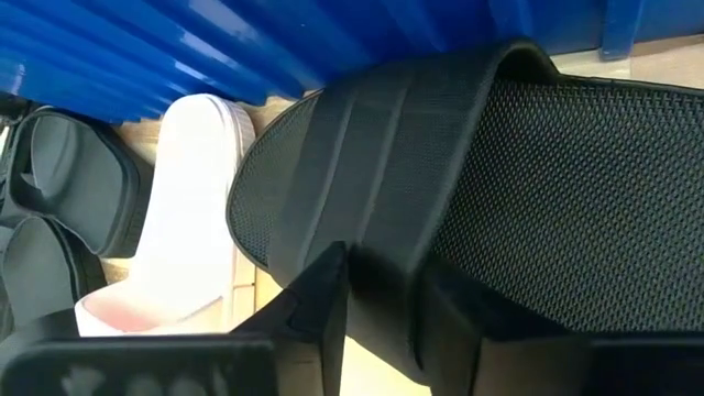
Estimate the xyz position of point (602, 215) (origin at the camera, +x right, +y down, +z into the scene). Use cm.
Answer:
(8.3, 0.7, 11.6)

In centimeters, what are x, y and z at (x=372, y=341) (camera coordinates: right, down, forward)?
(0.6, 4.2, 10.2)

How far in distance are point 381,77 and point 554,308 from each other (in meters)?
0.098

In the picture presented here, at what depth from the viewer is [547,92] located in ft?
0.426

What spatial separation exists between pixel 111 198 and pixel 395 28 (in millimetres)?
244

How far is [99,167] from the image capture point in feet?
0.970

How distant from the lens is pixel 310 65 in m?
0.180

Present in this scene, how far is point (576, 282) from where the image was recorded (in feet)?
0.383

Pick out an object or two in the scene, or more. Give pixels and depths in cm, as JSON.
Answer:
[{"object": "pink slide", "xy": [193, 221], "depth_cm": 21.5}]

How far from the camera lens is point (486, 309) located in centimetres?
6.4

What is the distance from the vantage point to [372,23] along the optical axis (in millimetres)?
141

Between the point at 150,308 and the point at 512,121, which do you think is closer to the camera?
the point at 512,121

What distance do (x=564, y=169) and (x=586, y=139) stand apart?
1.2cm

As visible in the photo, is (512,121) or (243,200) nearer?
(512,121)

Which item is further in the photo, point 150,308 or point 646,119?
point 150,308

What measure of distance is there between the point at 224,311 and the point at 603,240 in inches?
6.87

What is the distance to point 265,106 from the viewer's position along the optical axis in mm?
240

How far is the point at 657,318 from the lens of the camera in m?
0.106
